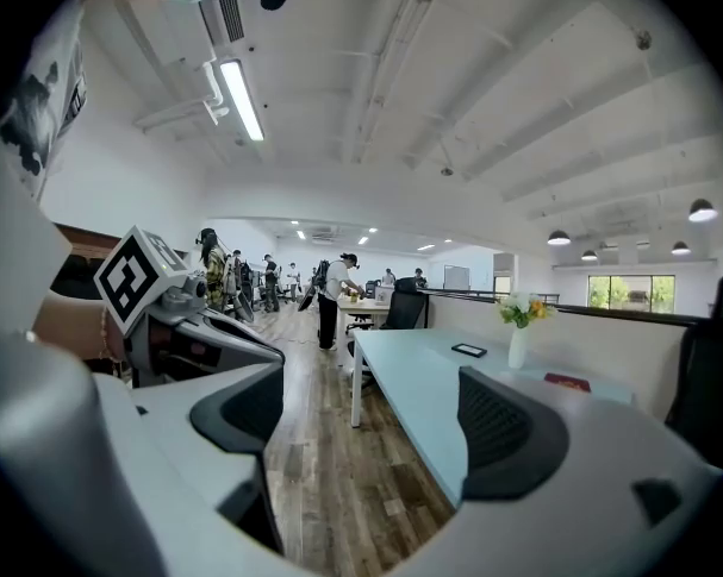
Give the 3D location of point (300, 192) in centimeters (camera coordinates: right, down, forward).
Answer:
(-114.2, -179.2, 301.8)

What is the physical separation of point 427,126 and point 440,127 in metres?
0.214

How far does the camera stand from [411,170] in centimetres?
335.1

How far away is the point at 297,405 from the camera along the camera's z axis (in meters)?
1.343

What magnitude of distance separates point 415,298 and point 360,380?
937 millimetres

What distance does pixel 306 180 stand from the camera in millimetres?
3018

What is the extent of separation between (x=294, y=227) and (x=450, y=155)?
440.2cm

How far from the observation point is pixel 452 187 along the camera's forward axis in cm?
354.2

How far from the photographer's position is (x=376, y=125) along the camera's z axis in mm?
2074

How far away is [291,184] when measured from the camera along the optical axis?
2967 millimetres

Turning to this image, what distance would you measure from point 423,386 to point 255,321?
13.952ft

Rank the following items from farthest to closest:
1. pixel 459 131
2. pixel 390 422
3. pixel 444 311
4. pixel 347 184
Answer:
pixel 347 184, pixel 459 131, pixel 444 311, pixel 390 422

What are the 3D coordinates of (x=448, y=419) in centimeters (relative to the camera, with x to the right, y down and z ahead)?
(21.1, 32.4, 36.0)

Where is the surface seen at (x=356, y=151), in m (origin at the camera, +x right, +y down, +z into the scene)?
(-0.101, -2.495, 2.792)

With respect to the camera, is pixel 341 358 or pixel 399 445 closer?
pixel 399 445

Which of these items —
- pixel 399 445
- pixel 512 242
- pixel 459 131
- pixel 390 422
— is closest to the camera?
pixel 399 445

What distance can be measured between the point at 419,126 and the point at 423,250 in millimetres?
3351

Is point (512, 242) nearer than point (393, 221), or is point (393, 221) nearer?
point (393, 221)

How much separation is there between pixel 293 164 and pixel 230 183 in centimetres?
128.3

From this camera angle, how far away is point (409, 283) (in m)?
1.785

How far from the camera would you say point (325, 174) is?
307.6 cm

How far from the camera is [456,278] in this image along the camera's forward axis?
503.3 centimetres

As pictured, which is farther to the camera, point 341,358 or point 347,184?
point 347,184
